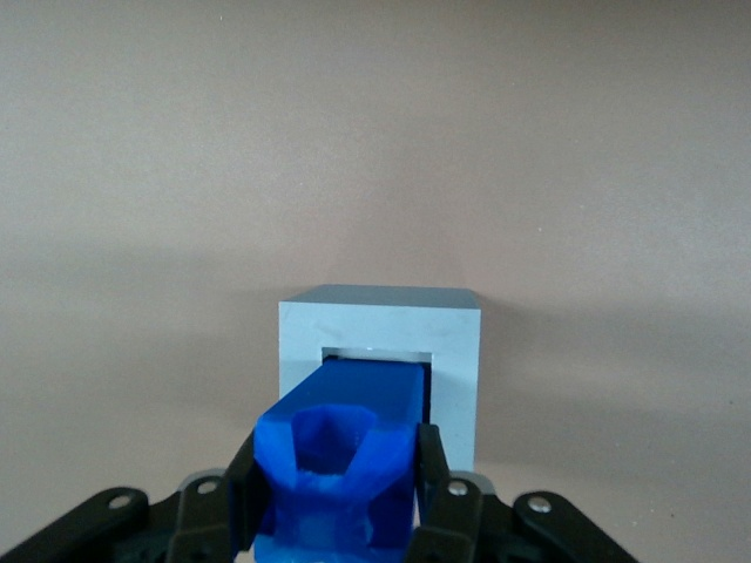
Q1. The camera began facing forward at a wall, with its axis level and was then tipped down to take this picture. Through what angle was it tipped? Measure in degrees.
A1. 81°

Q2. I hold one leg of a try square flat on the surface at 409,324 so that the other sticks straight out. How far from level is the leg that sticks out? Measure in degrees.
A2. 85°

